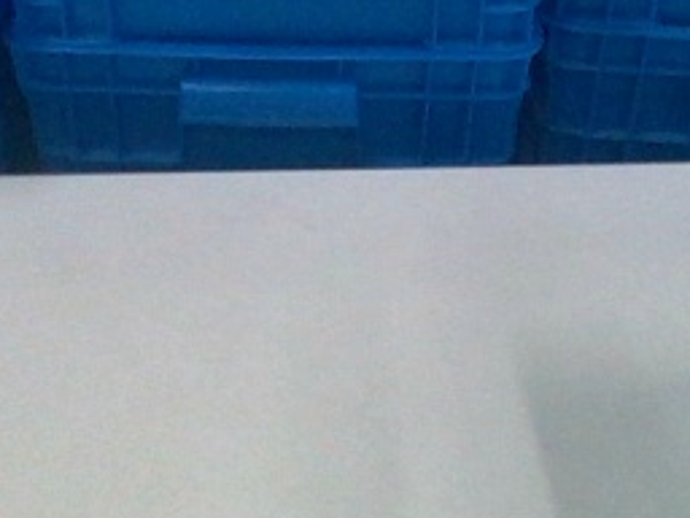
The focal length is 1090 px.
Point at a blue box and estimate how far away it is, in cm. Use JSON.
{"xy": [111, 106], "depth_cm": 64.8}
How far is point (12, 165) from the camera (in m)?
0.684
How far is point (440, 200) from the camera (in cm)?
58.7
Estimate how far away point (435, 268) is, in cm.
53.6
